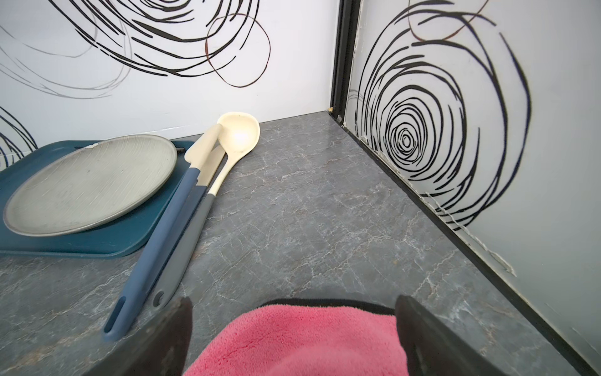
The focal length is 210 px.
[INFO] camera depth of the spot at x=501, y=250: 251 millimetres
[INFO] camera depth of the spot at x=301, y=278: 216 millimetres
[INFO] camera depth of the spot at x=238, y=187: 313 millimetres
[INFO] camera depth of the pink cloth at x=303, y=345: 160 millimetres
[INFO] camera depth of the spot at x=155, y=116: 425 millimetres
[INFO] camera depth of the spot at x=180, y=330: 82 millimetres
